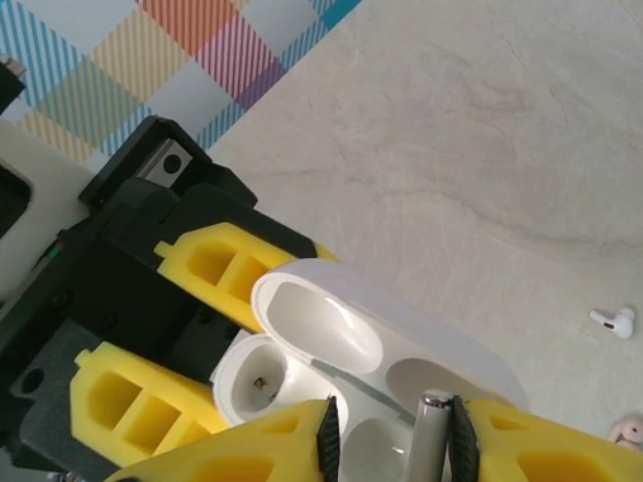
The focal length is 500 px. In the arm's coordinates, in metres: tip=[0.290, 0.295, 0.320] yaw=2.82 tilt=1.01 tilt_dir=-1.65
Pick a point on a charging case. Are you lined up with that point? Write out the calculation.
Charging case: pixel (344, 339)
Where the gripper would land, going straight down: (405, 429)
Gap right in the picture ≈ -0.009 m
Gap up in the picture ≈ 0.017 m
Picture right, in the arm's axes = (cos(yaw), sin(yaw)) = (cos(2.82), sin(2.82)) = (-0.949, 0.316)
Picture up, in the arm's axes = (-sin(yaw), cos(yaw)) = (-0.316, -0.949)
Move = gap right * picture right + gap up * picture up = -0.009 * (-0.949, 0.316) + 0.017 * (-0.316, -0.949) = (0.003, -0.019) m
Goal = tip + move = (0.290, 0.295) + (0.003, -0.019) = (0.293, 0.276) m
Distance to move = sqrt(0.003^2 + (-0.019)^2) = 0.019 m
Lined up (within 0.02 m)? 0.019 < 0.02, so yes
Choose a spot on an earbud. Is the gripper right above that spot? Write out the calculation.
Earbud: pixel (620, 324)
Where the gripper would land, going straight down: (405, 429)
Gap right in the picture ≈ 0.066 m
Gap up in the picture ≈ 0.106 m
Picture right, in the arm's axes = (cos(yaw), sin(yaw)) = (cos(2.82), sin(2.82)) = (-0.949, 0.316)
Picture up, in the arm's axes = (-sin(yaw), cos(yaw)) = (-0.316, -0.949)
Move = gap right * picture right + gap up * picture up = 0.066 * (-0.949, 0.316) + 0.106 * (-0.316, -0.949) = (-0.096, -0.080) m
Goal = tip + move = (0.290, 0.295) + (-0.096, -0.080) = (0.194, 0.215) m
Distance to move = sqrt((-0.096)^2 + (-0.080)^2) = 0.125 m
Lined up (within 0.02 m)? 0.125 >= 0.02, so no
